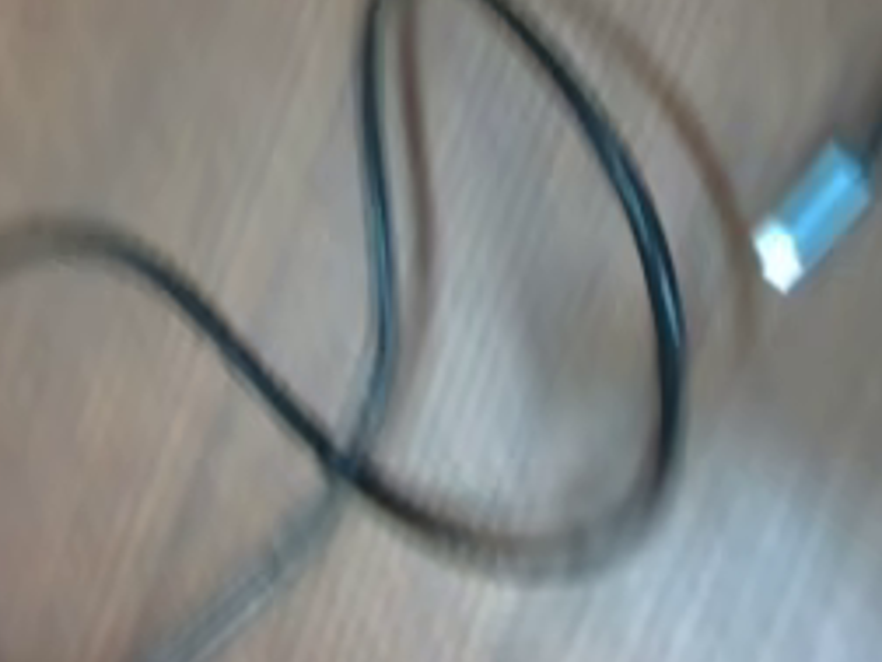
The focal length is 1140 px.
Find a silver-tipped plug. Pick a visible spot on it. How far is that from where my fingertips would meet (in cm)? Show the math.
Where the fingertips would meet: pixel (483, 604), depth ≈ 9.5 cm
Silver-tipped plug: pixel (827, 197), depth ≈ 23.4 cm
Ahead = object depth - fingertip depth = 23.4 - 9.5 = 13.9 cm
Right of the fingertips ≈ 7.1 cm
Down from the fingertips ≈ -3.3 cm
Distance = sqrt(ahead^2 + right^2 + down^2) = sqrt(13.9^2 + 7.1^2 + (-3.3)^2) = 16.0 cm
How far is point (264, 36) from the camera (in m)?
0.266
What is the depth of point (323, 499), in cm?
26.2
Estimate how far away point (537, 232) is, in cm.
25.0
